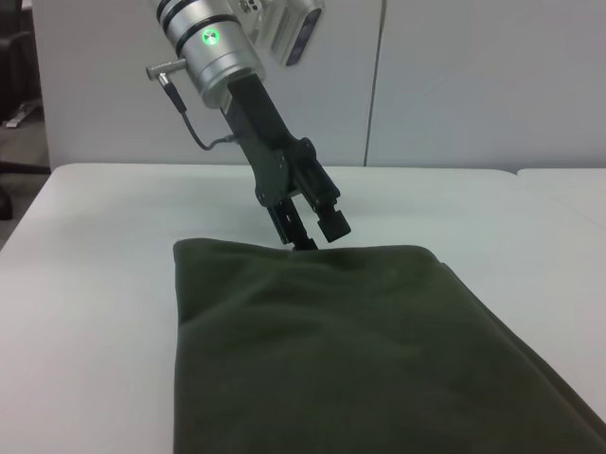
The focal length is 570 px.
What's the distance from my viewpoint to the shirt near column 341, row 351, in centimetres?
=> 37.1
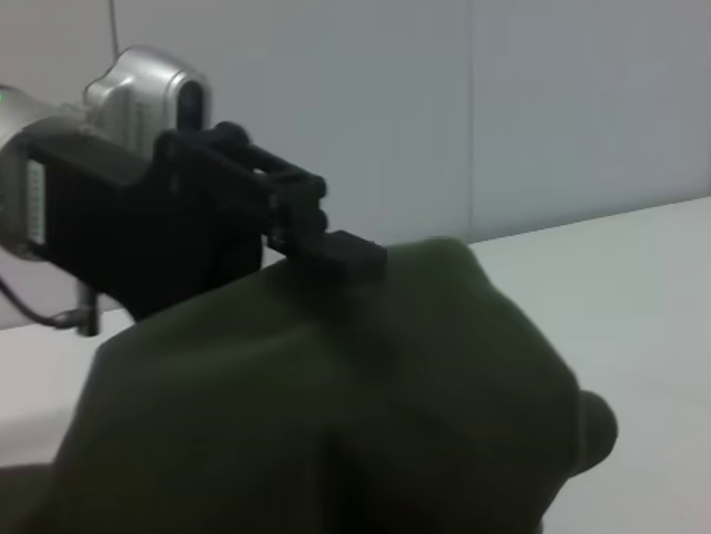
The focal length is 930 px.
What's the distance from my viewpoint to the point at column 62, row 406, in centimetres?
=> 63.9
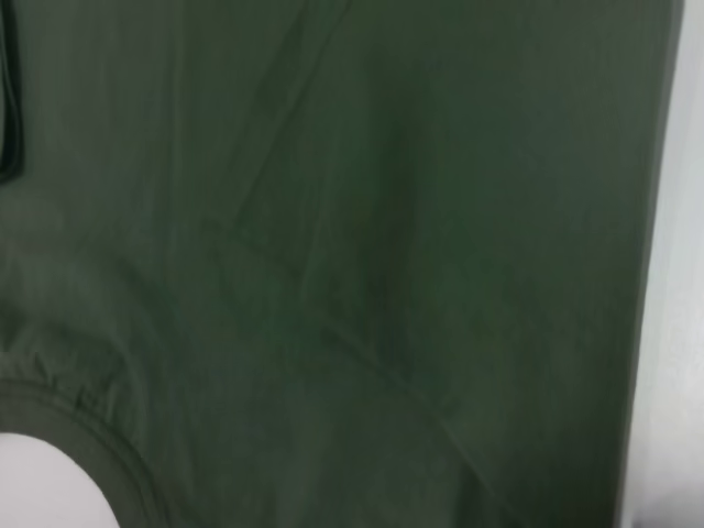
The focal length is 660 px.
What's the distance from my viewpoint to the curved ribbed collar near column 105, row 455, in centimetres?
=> 31.2
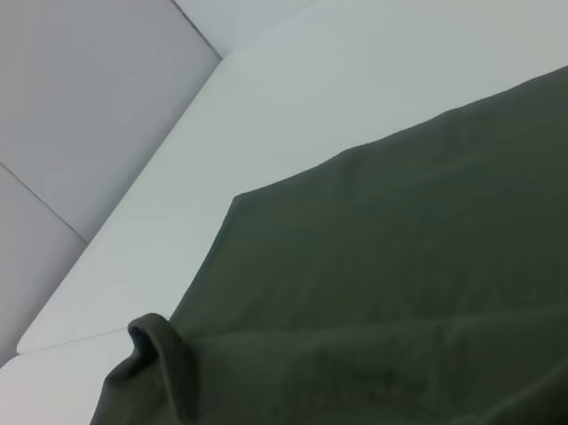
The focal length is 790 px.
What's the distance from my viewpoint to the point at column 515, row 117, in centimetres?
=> 53.6
